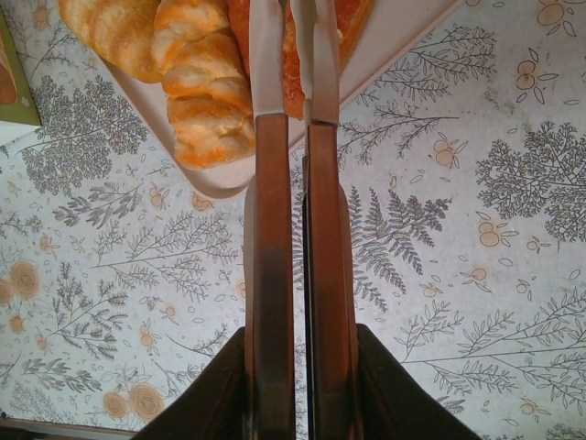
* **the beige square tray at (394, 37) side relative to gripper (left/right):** right
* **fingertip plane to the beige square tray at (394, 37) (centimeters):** 18.3
